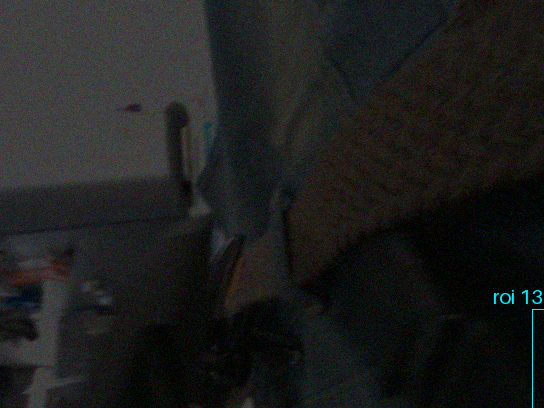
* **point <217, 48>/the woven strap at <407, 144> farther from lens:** point <217, 48>
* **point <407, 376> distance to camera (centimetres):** 6.4
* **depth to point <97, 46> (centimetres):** 67.6
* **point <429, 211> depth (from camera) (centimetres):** 6.7
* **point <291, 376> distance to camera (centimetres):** 22.3
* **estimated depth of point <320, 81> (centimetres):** 14.8
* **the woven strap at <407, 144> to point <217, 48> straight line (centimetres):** 26.1
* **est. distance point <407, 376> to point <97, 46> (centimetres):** 80.1
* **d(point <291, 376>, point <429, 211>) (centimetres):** 19.5
